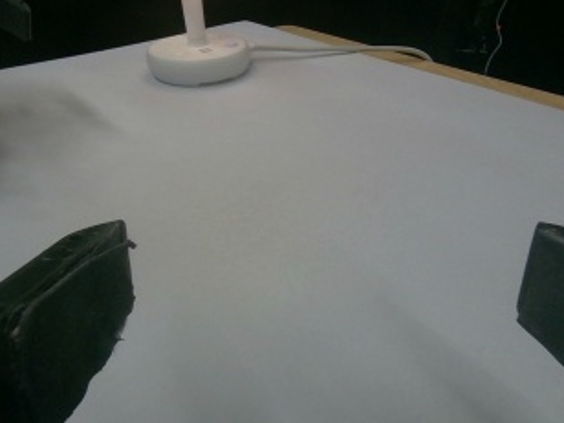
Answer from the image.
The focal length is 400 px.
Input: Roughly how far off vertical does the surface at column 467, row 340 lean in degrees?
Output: 90 degrees
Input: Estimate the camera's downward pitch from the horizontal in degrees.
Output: 38 degrees
